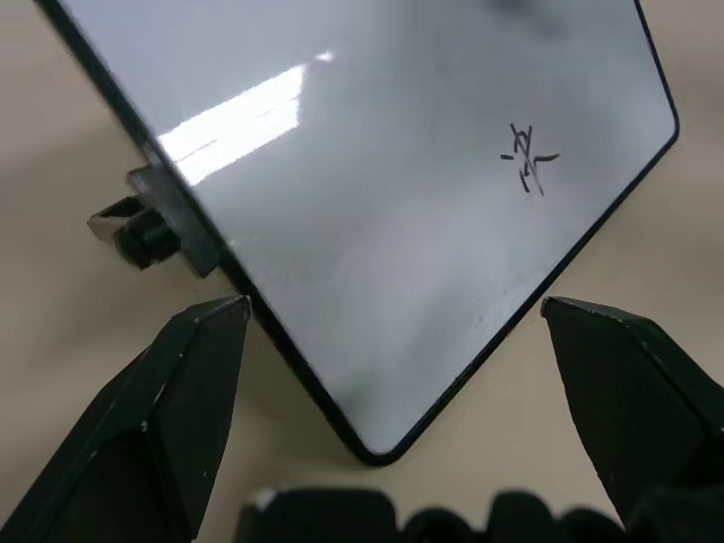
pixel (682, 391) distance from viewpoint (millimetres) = 64
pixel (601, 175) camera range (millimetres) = 222
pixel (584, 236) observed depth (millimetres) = 212
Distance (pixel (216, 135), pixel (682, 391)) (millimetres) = 124
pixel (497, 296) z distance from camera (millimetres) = 181
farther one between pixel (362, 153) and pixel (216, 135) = pixel (362, 153)
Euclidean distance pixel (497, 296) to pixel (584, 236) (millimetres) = 66
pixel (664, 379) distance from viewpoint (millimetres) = 66
